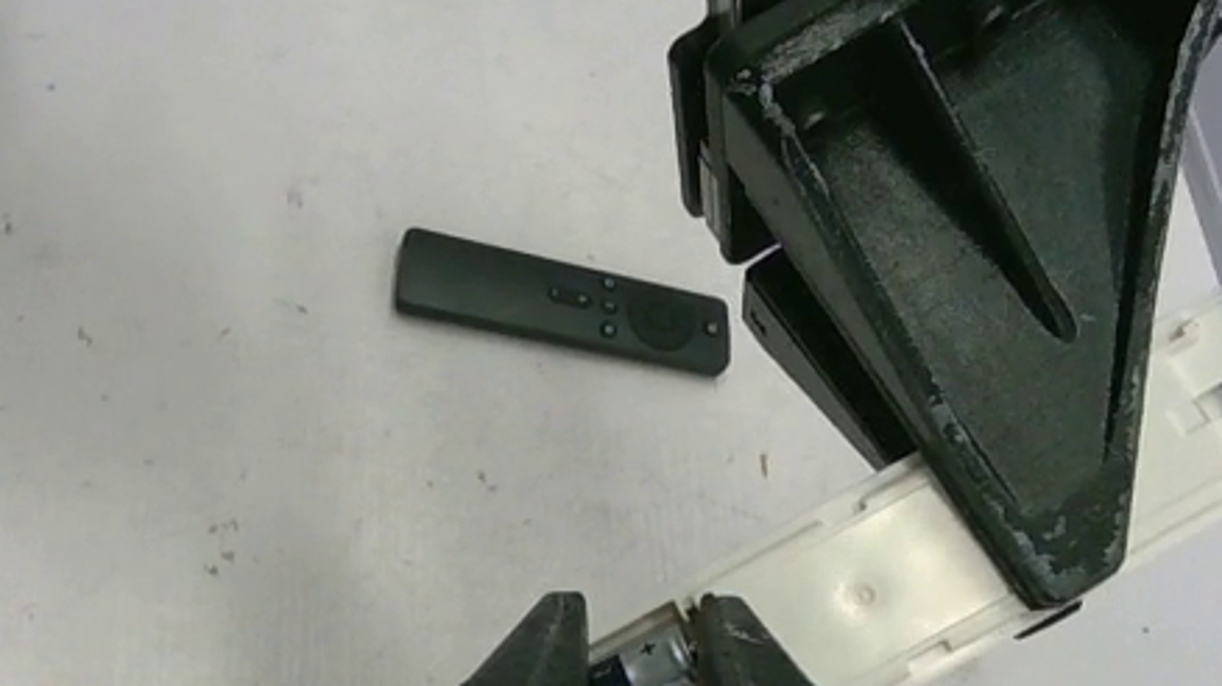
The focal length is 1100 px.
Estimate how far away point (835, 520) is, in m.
0.152
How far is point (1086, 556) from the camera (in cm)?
14.1
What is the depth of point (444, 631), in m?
0.411
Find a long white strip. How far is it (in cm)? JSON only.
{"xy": [877, 589], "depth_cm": 14.9}
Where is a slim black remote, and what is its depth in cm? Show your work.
Location: (461, 283)
Edges: (398, 268), (726, 336)
Size in the image = sqrt((726 - 398)**2 + (336 - 268)**2) = 335 px
True size ~ 14.7 cm
Depth = focal length * true size / size in the image = 1100 * 14.7 / 335 = 48.3 cm
